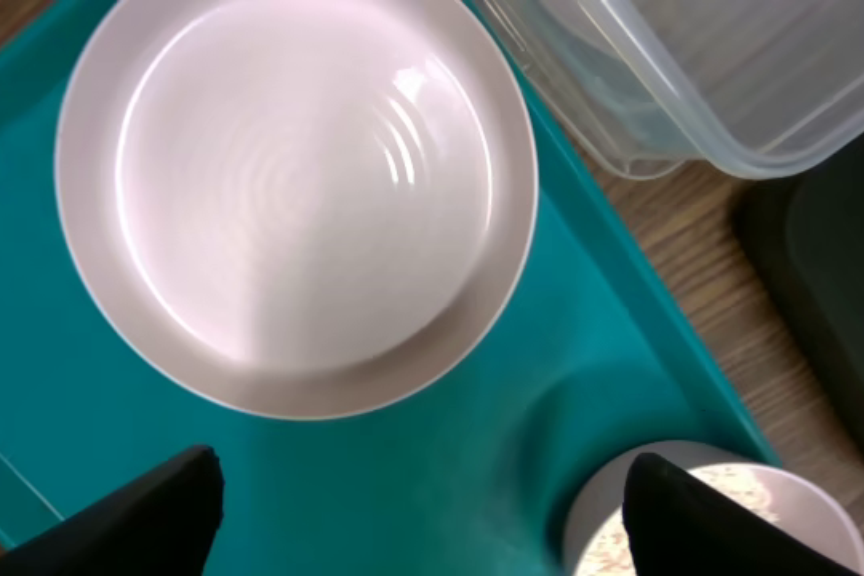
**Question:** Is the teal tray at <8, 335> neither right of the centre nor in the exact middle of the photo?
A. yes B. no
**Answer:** A. yes

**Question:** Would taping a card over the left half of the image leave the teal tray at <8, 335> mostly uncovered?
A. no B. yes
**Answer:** A. no

